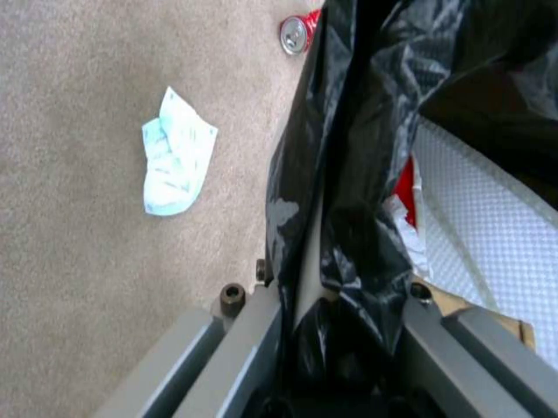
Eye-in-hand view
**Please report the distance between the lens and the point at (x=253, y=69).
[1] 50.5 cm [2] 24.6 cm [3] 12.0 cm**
[1]

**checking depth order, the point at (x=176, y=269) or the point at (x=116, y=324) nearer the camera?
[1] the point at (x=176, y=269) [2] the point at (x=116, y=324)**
[2]

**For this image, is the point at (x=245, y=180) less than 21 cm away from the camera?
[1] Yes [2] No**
[2]

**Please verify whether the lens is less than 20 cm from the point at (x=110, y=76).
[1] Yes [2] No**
[2]

